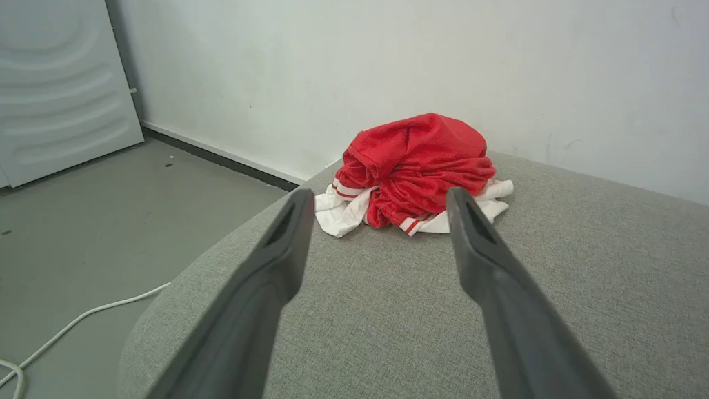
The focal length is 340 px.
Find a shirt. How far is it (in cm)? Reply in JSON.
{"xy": [416, 168], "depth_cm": 34.9}
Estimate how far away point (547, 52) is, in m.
0.600
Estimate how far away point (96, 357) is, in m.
0.623
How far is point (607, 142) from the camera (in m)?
0.607
